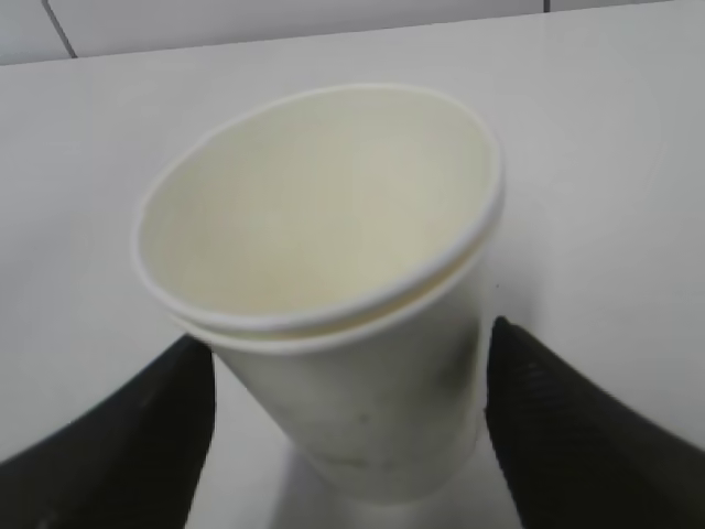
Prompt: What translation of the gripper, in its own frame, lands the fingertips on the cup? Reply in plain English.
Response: Along the gripper's own axes, the cup is offset from the fingertips by 0.9 cm to the left, 1.4 cm up and 3.4 cm forward.

